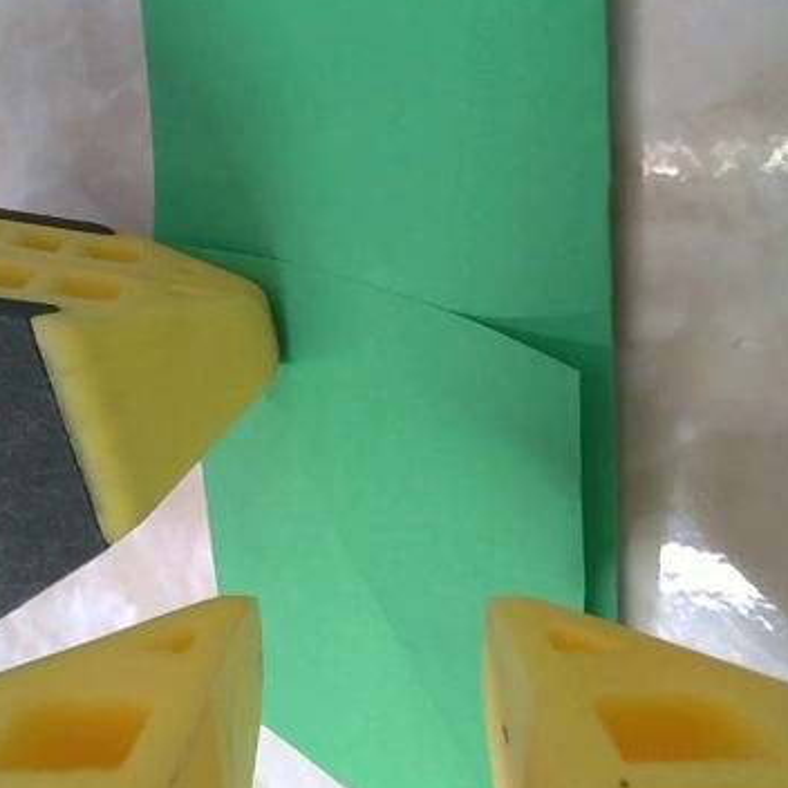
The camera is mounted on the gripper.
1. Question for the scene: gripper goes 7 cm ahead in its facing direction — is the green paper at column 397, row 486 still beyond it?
no
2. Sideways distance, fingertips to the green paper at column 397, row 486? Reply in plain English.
The left-right offset of the green paper at column 397, row 486 with respect to the end effector is 0.4 cm to the right.
